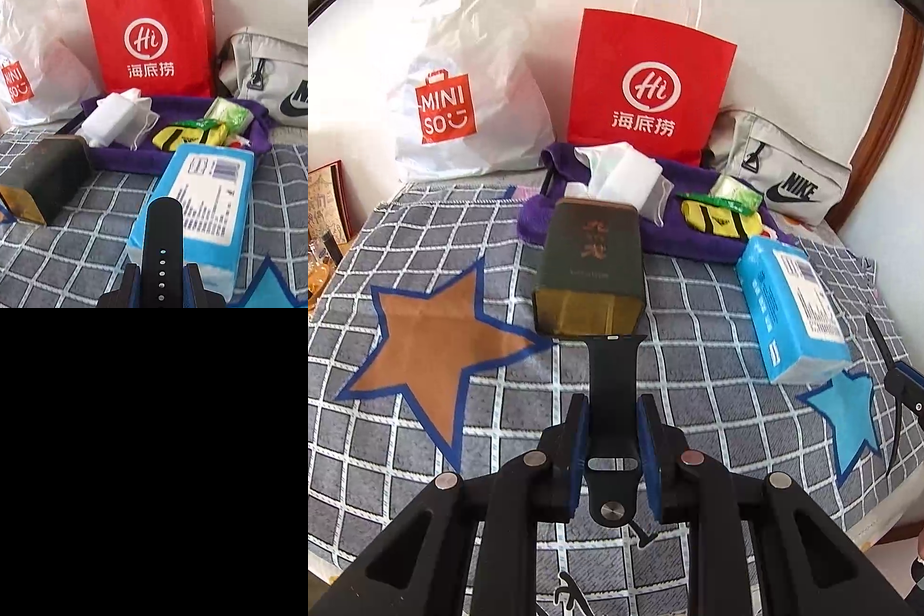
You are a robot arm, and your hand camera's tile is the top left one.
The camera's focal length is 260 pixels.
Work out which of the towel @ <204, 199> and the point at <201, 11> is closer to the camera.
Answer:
I'd say the towel @ <204, 199>.
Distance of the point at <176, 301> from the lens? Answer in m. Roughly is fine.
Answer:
It's about 0.10 m away.
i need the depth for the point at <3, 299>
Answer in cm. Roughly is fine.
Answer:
I'd say 21 cm.
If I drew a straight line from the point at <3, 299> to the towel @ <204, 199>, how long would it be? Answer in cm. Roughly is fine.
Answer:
Straight line: 23 cm.
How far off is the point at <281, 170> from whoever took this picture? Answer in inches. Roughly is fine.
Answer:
Around 13 in.
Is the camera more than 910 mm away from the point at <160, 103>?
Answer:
no
